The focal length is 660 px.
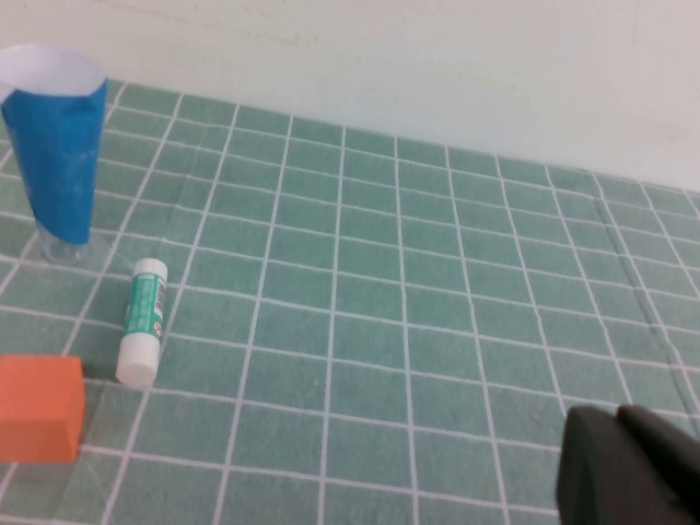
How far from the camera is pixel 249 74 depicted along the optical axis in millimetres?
598

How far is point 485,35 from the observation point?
0.572 meters

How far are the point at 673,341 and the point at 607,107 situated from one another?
24.0 centimetres

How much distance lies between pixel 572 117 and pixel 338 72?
22.2 centimetres

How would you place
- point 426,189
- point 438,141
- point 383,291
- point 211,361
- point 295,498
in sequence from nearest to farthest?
point 295,498 → point 211,361 → point 383,291 → point 426,189 → point 438,141

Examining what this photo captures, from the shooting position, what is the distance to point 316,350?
0.405 meters

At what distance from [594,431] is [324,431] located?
0.273m

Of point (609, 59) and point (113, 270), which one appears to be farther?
point (609, 59)

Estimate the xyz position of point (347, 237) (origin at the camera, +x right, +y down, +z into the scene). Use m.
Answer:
(0.004, -0.025, 0.496)

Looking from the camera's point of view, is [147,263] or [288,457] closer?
[288,457]

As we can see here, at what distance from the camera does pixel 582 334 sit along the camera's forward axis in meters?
0.470

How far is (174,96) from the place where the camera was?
0.597 metres

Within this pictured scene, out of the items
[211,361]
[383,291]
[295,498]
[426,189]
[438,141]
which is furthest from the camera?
[438,141]

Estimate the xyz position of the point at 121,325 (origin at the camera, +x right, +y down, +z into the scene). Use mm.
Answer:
(-129, 32, 388)

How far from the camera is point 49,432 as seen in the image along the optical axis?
0.985 feet

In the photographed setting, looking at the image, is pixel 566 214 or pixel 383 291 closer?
pixel 383 291

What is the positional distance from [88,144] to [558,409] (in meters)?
0.315

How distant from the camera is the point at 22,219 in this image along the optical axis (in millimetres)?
436

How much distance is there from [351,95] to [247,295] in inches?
10.38

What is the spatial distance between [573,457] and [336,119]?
0.547 m

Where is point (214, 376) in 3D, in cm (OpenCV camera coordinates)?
(-7.2, 6.0, 37.4)

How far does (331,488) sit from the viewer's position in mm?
338

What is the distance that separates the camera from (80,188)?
38.0cm
